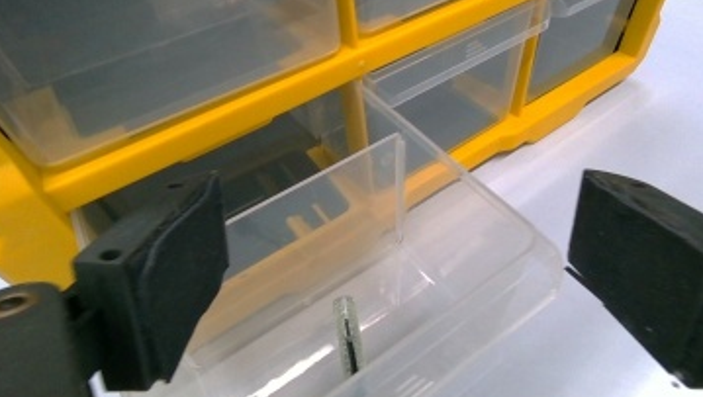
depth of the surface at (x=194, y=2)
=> ~131 mm
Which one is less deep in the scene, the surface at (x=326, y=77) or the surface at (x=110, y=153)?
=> the surface at (x=110, y=153)
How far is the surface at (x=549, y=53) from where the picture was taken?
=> ~261 mm
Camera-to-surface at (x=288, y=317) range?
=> ~223 mm
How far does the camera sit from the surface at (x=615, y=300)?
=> ~84 mm
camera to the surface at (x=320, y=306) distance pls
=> ~226 mm
